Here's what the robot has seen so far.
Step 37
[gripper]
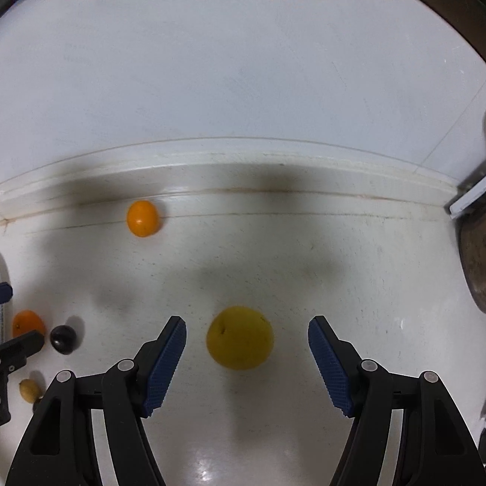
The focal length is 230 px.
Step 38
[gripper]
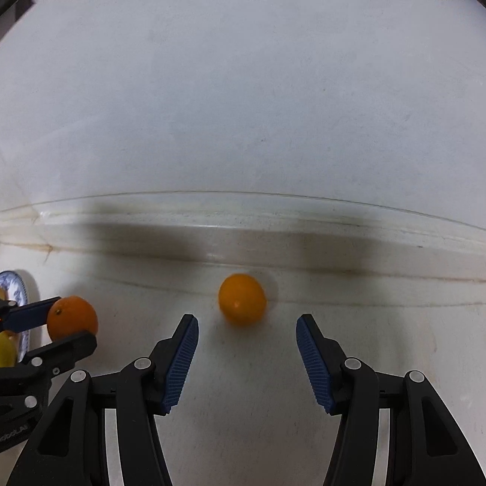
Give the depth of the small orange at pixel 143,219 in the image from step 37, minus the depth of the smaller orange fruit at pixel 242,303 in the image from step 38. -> 0.047 m
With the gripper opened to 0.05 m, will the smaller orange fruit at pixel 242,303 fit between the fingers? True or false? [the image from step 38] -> true
